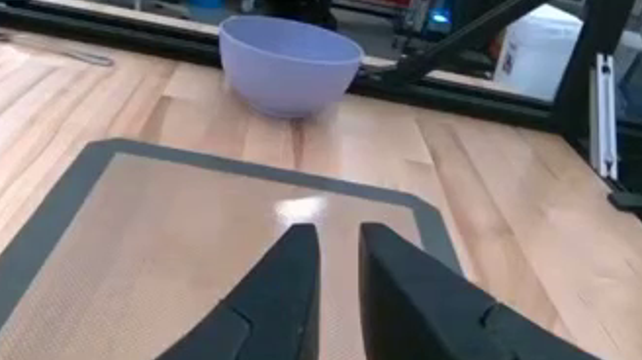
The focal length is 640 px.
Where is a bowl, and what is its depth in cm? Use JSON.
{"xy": [290, 61], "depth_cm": 59.7}
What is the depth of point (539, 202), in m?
0.587
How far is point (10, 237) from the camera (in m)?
0.387
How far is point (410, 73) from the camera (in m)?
0.771
